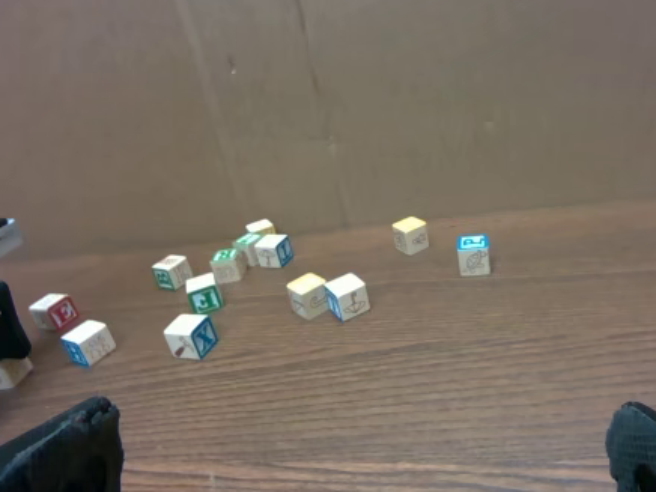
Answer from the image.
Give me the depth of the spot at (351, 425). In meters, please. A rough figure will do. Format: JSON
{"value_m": 0.34}
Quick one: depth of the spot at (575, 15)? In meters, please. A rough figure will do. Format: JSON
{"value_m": 0.48}
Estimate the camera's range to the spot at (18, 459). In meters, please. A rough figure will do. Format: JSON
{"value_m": 0.07}
